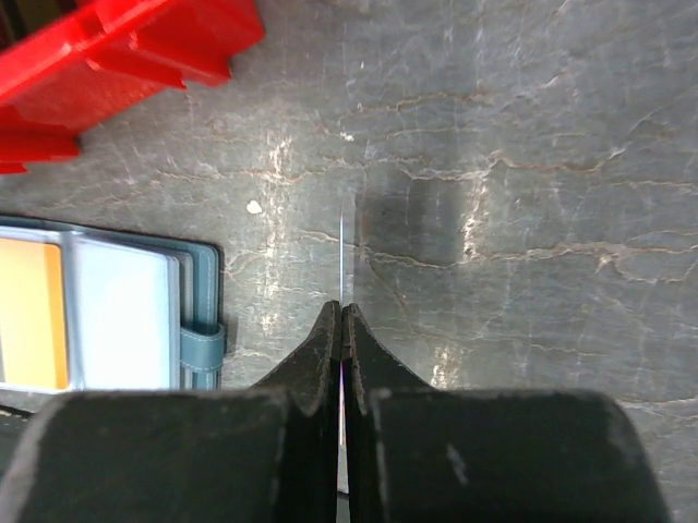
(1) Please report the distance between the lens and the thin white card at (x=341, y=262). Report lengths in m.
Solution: Roughly 0.203 m.
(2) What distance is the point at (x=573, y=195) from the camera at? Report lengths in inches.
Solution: It's about 7.0 in away.
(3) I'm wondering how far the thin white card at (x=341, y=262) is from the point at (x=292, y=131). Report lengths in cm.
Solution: They're about 6.4 cm apart.
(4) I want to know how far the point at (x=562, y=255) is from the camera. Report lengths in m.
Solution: Approximately 0.184 m.
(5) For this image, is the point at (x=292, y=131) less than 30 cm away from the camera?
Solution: yes
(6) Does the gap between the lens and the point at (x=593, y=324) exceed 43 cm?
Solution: no
